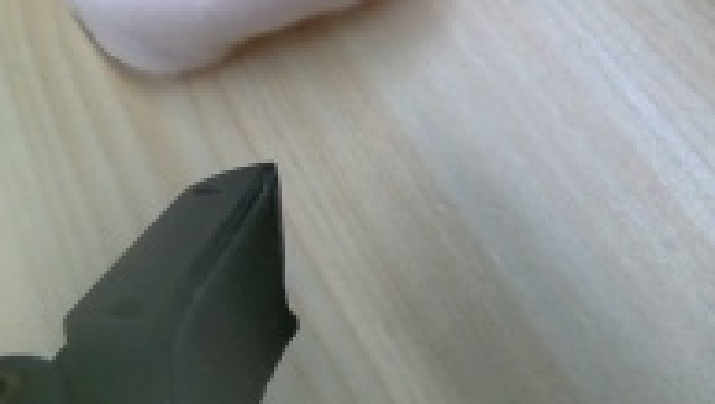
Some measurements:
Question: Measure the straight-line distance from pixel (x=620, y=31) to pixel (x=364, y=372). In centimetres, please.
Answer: About 6.6cm apart.

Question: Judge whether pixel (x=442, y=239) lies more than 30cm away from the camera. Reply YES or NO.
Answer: NO

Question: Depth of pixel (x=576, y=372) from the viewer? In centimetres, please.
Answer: Pixel (x=576, y=372) sits about 11.1cm away.

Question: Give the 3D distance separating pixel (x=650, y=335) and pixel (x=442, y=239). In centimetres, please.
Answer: 3.4cm

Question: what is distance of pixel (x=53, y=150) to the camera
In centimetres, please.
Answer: The depth is 15.6cm.

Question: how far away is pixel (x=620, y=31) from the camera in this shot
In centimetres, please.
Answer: The depth is 12.3cm.

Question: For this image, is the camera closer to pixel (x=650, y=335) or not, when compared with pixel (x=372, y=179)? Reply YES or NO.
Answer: YES

